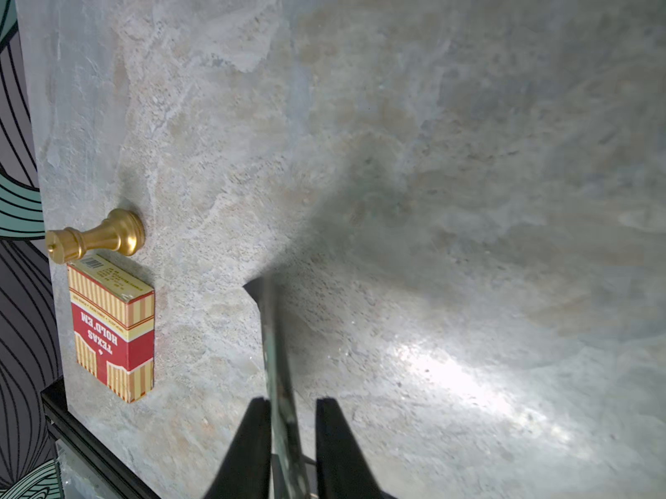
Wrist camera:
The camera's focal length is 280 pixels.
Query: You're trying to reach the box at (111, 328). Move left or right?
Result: I'm going with left.
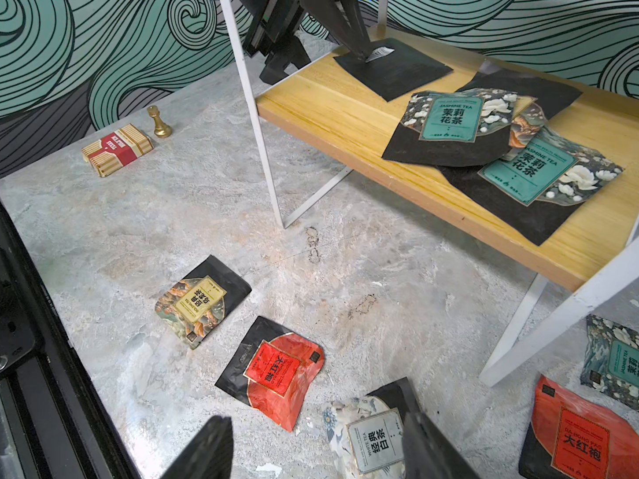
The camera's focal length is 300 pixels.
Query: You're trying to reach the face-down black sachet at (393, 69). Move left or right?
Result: I'm going with right.
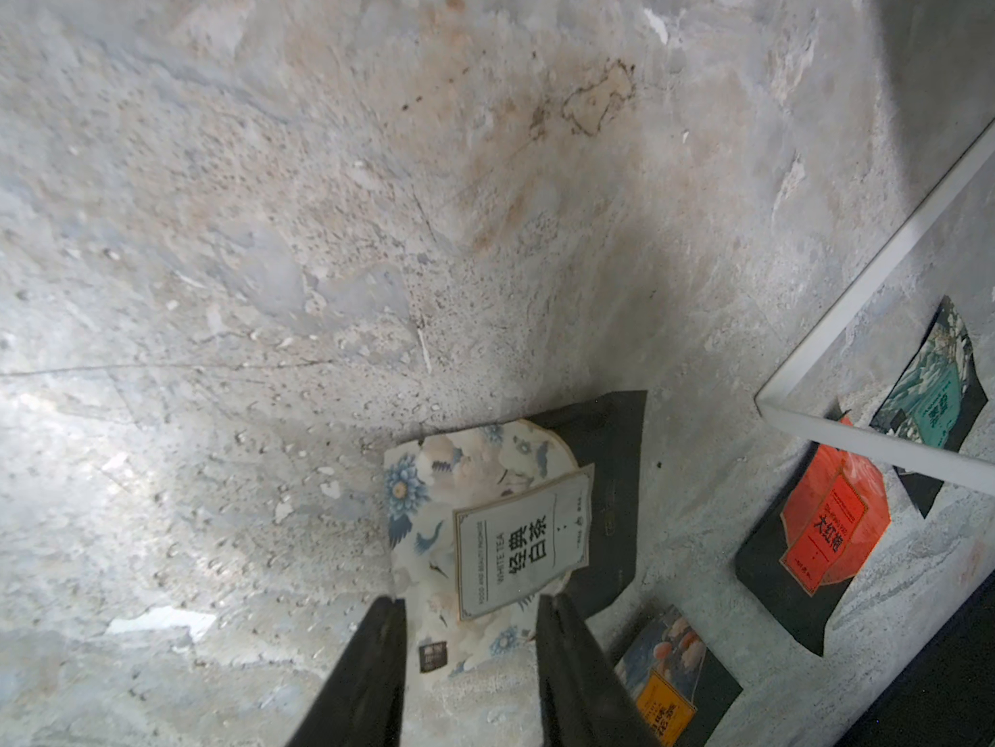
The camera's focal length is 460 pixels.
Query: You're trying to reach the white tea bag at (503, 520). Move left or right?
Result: I'm going with right.
